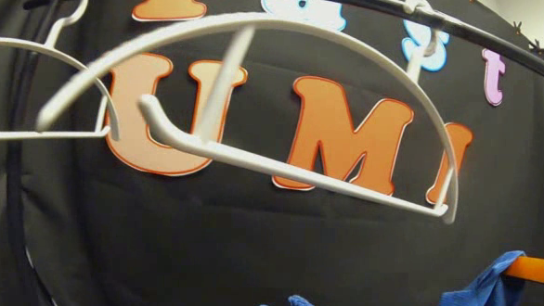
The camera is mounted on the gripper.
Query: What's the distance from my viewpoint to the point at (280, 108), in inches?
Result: 26.5
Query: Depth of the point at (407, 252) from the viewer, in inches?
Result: 32.9
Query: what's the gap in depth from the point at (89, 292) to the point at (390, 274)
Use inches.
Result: 6.7
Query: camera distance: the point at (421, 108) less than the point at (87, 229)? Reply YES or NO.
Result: NO.
